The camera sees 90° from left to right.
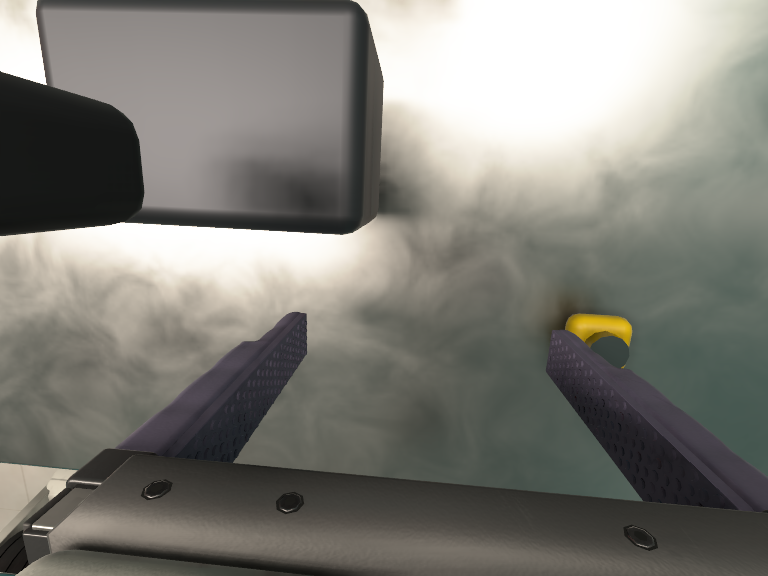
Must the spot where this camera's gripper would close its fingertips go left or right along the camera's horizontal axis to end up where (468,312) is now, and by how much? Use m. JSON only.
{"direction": "right", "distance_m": 0.037}

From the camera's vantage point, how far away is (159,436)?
0.098m

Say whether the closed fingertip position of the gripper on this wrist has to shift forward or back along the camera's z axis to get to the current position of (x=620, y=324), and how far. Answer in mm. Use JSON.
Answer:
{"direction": "forward", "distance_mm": 27}

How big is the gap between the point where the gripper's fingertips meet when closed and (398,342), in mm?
75

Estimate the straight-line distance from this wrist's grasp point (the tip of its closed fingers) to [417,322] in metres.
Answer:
0.069

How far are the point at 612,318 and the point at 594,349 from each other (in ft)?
0.083

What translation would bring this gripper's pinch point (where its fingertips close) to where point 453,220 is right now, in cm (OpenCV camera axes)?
(2.4, -7.4, 5.0)

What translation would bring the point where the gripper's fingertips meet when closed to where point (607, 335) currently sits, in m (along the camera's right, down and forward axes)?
(0.110, -0.001, 0.020)

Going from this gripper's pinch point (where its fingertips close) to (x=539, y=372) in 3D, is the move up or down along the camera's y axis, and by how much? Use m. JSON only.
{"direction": "down", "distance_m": 0.032}

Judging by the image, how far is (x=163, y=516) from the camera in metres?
0.062

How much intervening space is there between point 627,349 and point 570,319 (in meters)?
0.034

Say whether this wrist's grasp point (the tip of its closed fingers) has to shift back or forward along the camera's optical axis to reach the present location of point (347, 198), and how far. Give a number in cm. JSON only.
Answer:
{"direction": "back", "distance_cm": 6.6}

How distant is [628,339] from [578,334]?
0.098 feet

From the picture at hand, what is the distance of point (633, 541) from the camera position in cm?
6.2

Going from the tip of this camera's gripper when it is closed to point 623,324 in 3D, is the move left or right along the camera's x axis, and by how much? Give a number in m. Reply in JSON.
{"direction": "right", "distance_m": 0.123}

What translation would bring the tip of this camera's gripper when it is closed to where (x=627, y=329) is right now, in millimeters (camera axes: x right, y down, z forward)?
(125, -4, 26)

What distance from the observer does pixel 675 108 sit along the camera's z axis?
22.9 cm

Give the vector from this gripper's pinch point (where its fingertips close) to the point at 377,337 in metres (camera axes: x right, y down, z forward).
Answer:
(-0.027, 0.007, 0.073)

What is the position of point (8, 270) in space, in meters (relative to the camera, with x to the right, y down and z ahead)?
(-0.284, -0.013, 0.288)

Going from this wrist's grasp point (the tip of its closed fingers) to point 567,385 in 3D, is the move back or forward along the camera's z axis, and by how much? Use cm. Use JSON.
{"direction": "back", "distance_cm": 3.0}
